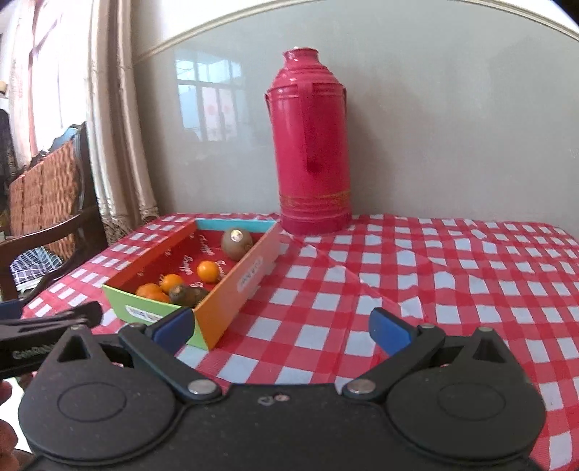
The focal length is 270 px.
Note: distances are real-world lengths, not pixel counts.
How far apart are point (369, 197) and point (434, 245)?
22.3 cm

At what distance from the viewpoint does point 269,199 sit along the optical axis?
0.708 meters

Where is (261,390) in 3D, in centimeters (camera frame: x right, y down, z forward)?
(-0.5, 3.5, 5.8)

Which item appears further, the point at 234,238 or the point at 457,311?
the point at 234,238

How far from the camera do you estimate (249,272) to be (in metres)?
0.358

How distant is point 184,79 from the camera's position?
0.645 m

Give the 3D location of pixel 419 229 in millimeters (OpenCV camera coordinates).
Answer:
(280, -34, 502)

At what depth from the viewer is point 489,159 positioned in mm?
465

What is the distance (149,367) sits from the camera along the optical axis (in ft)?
0.213

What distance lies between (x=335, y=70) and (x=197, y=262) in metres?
0.515

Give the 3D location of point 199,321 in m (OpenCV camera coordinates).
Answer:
(-0.084, 0.077, 0.258)

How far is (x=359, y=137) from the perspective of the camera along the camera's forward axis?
566 millimetres

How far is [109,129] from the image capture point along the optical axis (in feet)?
2.137

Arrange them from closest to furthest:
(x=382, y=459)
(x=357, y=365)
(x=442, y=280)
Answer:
(x=382, y=459) → (x=357, y=365) → (x=442, y=280)

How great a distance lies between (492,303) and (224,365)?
342 mm

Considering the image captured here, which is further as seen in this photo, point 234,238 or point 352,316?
point 234,238

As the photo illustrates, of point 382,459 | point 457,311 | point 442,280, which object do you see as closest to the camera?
point 382,459

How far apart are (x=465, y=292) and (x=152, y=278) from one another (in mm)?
472

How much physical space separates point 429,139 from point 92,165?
37.95 inches

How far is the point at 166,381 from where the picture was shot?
0.059 metres

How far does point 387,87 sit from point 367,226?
0.323m

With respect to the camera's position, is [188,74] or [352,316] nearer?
[352,316]

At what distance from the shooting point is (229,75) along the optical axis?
0.602 metres
